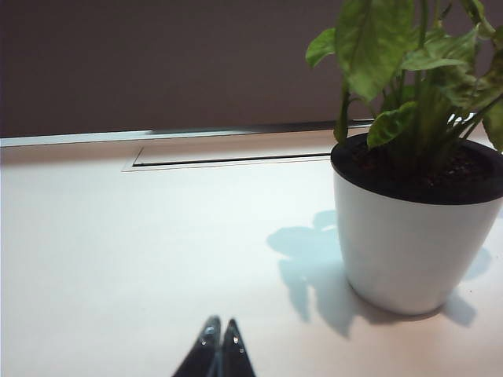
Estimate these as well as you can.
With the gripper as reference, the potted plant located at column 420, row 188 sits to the right.
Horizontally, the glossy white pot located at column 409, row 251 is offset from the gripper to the right.
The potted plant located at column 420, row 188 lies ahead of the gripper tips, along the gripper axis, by 146 millimetres.
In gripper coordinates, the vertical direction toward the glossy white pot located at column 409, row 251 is down.
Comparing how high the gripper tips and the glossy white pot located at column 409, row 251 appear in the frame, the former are lower.
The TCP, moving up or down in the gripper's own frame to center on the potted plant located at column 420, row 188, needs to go 36 millimetres down.
